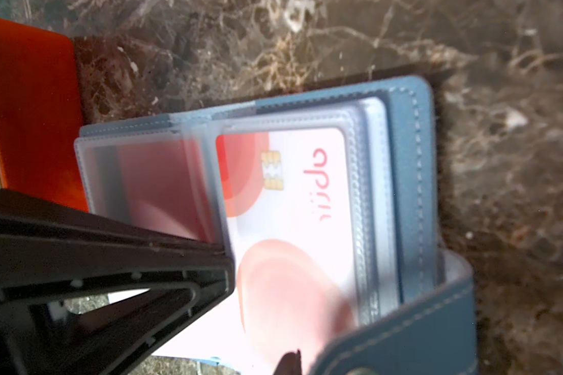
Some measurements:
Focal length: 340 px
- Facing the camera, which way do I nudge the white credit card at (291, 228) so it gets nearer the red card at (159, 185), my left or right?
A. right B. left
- A
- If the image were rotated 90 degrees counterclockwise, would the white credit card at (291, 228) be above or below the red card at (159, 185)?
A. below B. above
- B
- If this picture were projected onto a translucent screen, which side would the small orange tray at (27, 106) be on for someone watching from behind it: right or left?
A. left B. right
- B
